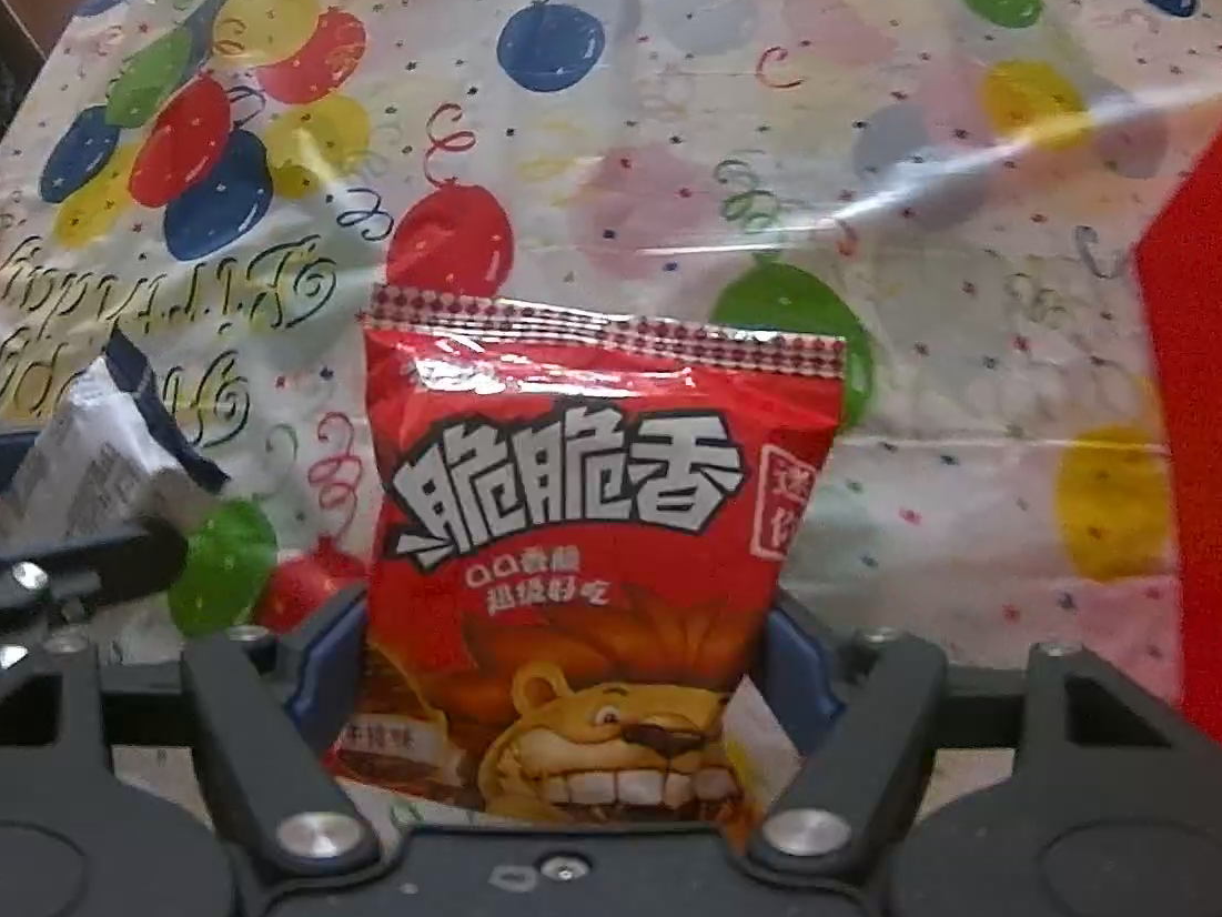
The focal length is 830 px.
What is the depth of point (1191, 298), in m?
0.18
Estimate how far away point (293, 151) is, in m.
0.26
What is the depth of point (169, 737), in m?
0.08
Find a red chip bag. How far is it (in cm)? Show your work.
Position in the image: (594, 487)
Edges: (377, 542), (774, 590)
Span in the image = sqrt((774 - 377)**2 + (590 - 542)**2) = 400 px
Physical span ~ 6.3 cm
Distance = focal length * physical span / span in the image = 830 * 6.3 / 400 = 13.1 cm
